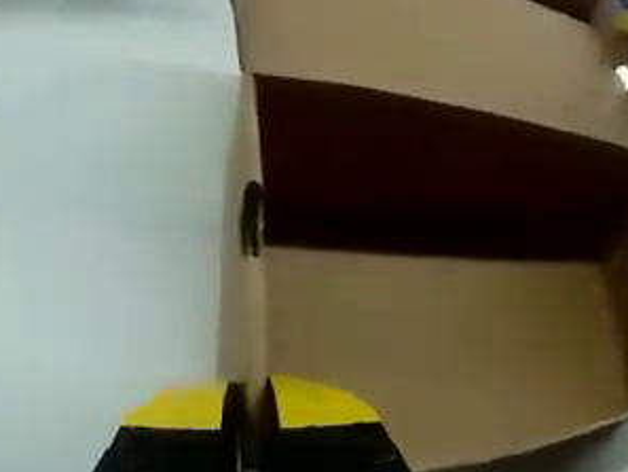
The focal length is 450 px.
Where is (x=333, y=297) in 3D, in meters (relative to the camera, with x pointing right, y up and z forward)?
(0.010, -0.030, 0.216)

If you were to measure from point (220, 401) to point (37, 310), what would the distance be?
0.13 m

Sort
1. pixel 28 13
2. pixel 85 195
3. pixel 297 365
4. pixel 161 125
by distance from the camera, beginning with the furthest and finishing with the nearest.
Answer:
pixel 28 13, pixel 161 125, pixel 85 195, pixel 297 365

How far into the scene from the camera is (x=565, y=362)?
0.764 feet

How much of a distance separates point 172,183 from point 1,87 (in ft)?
0.51

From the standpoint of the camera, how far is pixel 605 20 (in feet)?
0.92

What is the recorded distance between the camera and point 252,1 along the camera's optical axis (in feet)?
0.67

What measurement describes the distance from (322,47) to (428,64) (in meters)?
0.06

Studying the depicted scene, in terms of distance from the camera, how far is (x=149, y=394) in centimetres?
17.9

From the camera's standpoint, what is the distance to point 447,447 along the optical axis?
189 mm

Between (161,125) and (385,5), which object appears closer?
(385,5)

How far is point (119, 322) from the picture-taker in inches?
7.57

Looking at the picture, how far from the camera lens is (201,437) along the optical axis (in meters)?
0.09

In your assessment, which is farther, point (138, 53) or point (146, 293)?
point (138, 53)

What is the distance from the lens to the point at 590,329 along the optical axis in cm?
25.0

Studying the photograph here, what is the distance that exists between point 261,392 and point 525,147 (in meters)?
0.19

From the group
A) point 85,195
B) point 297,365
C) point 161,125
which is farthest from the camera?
point 161,125

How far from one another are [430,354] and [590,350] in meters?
0.13

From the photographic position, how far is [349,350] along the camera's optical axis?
205 millimetres

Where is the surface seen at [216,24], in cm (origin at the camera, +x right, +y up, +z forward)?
(-8.2, 18.7, 35.8)

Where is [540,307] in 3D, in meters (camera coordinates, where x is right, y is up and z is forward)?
(0.138, -0.046, 0.246)

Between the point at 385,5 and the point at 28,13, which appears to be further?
the point at 28,13

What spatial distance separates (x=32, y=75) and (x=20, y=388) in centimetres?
22.7
